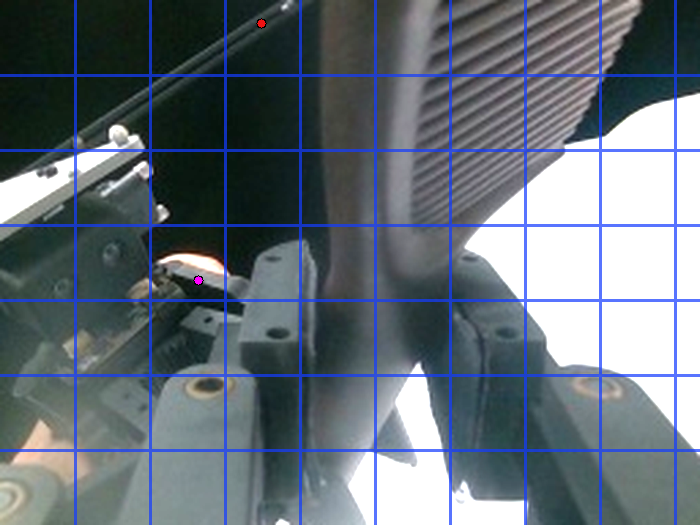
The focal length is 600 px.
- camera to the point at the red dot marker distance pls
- 124.2 cm.
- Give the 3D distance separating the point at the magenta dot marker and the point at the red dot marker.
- 116.2 cm.
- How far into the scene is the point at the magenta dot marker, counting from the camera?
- 20.8 cm.
